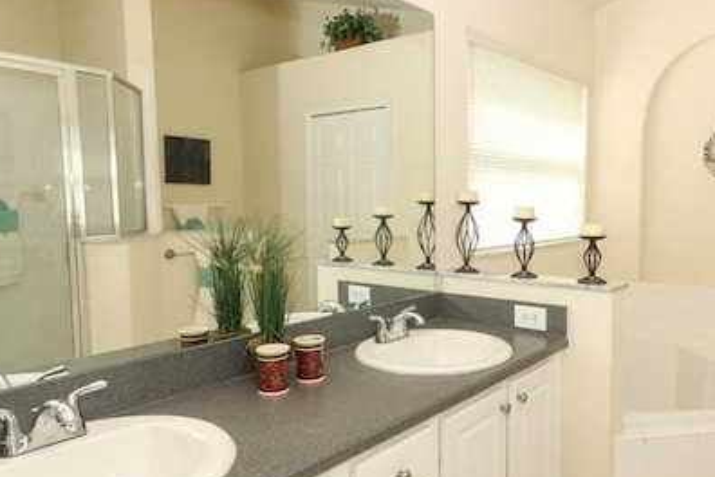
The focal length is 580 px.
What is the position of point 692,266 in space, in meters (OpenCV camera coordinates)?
(1.96, 0.16, 3.15)

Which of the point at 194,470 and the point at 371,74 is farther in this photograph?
the point at 371,74

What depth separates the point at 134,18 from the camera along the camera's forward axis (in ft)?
4.68

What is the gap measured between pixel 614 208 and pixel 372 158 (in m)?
1.98

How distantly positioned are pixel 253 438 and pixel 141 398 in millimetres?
350

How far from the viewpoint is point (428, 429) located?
135 centimetres

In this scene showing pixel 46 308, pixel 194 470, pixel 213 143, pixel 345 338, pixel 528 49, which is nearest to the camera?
pixel 194 470

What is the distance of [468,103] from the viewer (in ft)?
7.99

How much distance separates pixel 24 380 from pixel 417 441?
82 cm

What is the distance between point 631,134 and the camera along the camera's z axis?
3.26m

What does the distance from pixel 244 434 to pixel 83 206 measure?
61cm

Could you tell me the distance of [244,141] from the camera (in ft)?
5.34

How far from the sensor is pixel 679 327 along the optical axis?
9.63 ft

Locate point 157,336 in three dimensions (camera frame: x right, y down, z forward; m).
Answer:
(-0.47, 0.24, 1.46)

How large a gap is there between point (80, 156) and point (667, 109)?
3067mm

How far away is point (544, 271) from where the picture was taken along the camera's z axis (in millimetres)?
3064

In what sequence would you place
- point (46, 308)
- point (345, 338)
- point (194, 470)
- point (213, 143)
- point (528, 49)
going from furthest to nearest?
point (528, 49)
point (345, 338)
point (213, 143)
point (46, 308)
point (194, 470)

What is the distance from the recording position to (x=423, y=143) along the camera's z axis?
2236 mm

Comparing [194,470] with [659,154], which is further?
[659,154]

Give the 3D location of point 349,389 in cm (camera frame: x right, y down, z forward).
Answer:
(-1, 38, 146)

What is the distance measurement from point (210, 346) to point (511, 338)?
957 millimetres

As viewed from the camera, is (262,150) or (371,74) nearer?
(262,150)

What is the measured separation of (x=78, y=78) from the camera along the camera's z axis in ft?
4.34
